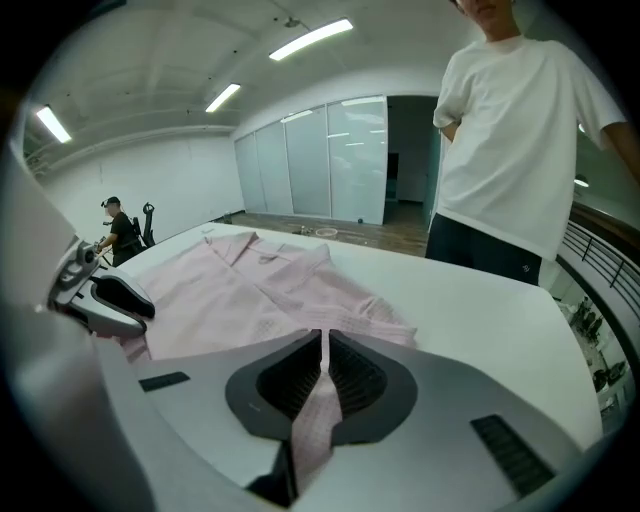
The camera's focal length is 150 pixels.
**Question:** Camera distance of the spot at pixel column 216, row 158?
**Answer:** 3.06 metres, roughly.

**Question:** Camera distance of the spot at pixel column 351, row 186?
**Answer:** 2.79 metres, roughly.

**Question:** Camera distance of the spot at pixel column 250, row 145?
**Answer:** 3.17 metres, roughly.

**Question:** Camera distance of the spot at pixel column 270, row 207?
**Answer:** 3.88 metres, roughly.

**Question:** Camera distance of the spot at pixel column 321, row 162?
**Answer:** 2.78 metres, roughly.

